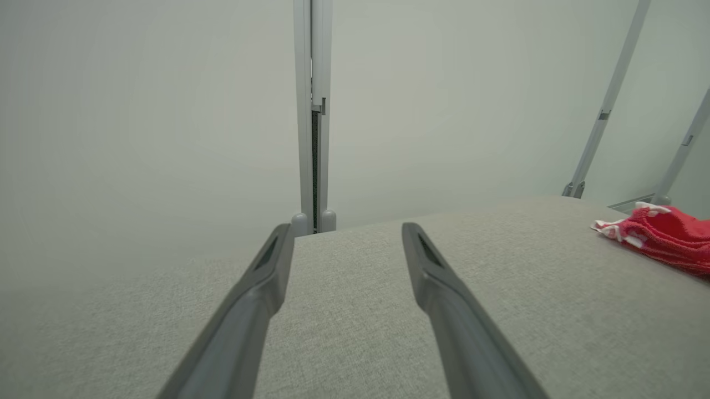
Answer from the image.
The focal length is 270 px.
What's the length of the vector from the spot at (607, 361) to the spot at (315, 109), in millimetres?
Around 582 mm.
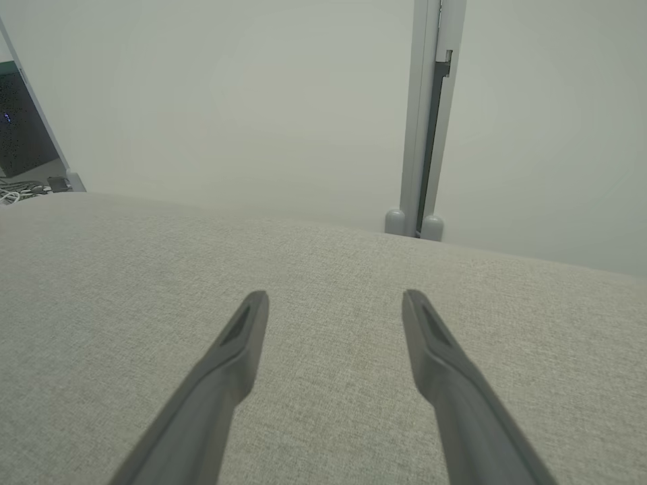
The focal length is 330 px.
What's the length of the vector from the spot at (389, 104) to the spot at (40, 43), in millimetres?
Around 854 mm.
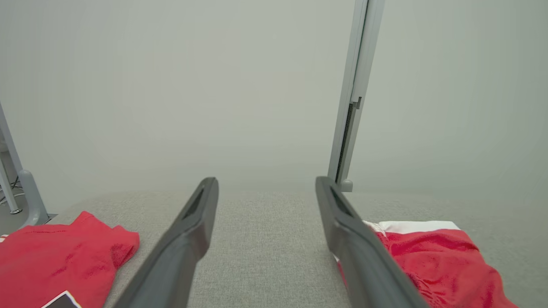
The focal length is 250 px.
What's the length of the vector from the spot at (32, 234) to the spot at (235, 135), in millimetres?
Around 524 mm.
